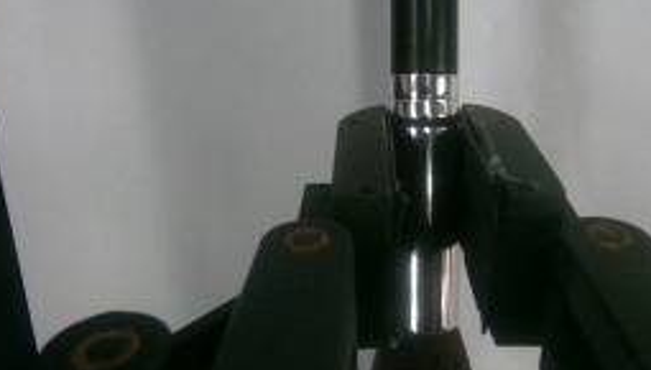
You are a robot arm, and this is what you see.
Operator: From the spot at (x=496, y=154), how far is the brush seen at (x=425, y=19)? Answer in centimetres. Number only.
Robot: 2.4
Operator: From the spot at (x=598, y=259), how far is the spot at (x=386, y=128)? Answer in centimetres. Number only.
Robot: 3.9
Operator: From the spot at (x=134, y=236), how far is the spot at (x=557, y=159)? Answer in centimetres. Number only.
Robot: 12.4
